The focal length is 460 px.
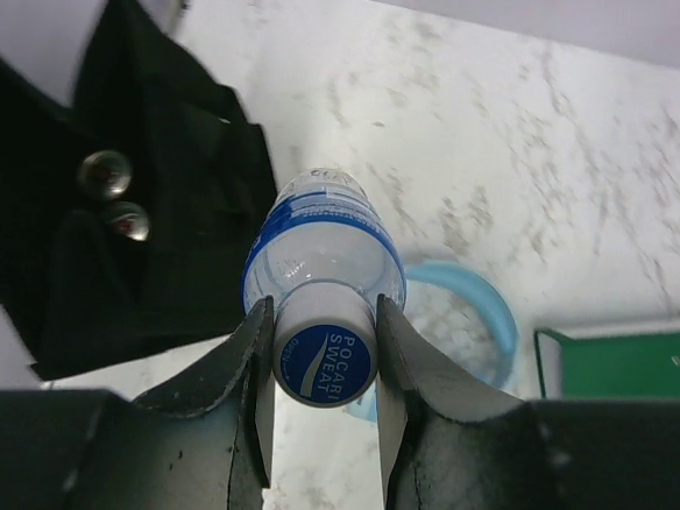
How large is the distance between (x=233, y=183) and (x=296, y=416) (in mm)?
288

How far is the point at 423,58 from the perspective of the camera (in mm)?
597

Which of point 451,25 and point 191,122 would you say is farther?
point 451,25

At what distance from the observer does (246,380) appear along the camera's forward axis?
0.09m

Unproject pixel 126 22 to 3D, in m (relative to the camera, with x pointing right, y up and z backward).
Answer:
(-0.145, 0.158, -0.304)

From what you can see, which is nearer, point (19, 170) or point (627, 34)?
point (19, 170)

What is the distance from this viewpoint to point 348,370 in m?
0.12

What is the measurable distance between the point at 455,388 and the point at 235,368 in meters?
0.04

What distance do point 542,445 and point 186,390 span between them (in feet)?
0.19

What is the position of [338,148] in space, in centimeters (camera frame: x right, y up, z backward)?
(-0.2, 13.5, -57.9)

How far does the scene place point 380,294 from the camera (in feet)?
0.49

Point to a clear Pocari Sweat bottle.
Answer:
(323, 245)

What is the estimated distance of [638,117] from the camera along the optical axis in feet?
1.91

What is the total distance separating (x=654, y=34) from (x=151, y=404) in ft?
2.27

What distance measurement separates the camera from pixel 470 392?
0.08m

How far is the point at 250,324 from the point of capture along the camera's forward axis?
0.385 feet

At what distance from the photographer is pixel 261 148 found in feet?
1.88
